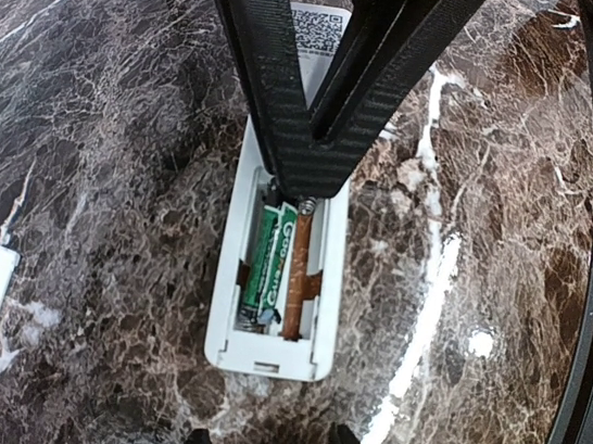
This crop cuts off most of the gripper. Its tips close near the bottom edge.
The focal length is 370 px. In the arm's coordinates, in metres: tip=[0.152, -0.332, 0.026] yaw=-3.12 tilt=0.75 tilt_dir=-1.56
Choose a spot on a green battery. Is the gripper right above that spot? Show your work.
Green battery: at (257, 308)
Going straight down, the gripper lands at: (270, 433)
Gap right in the image ≈ -0.003 m
Gap up in the image ≈ 0.038 m
Image right, in the arm's axes = (cos(yaw), sin(yaw)) = (cos(-3.12), sin(-3.12)) = (-1.000, -0.022)
Image up, in the arm's axes = (-sin(yaw), cos(yaw)) = (0.022, -1.000)
Move = gap right × image right + gap up × image up = -0.003 × (-1.000, -0.022) + 0.038 × (0.022, -1.000) = (0.004, -0.038) m
New position = tip + move = (0.152, -0.332) + (0.004, -0.038) = (0.156, -0.370) m
Length of the move = √(0.004² + (-0.038)²) = 0.038 m
Lined up (within 0.02 m)? 0.038 ≥ 0.02, so no
